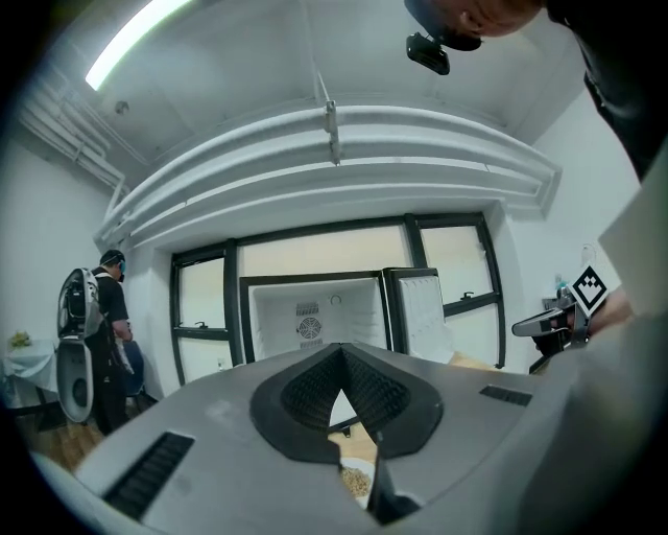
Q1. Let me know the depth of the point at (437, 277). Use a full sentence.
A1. The camera is separated from the point at (437, 277) by 67.1 cm.

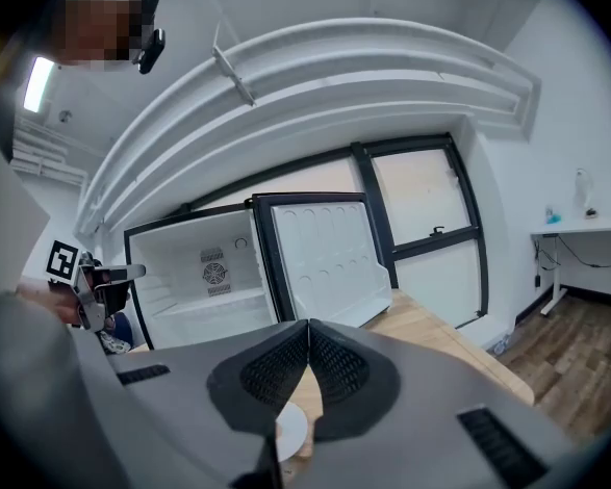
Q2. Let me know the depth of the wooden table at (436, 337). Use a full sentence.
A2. The camera is separated from the wooden table at (436, 337) by 31.6 cm.

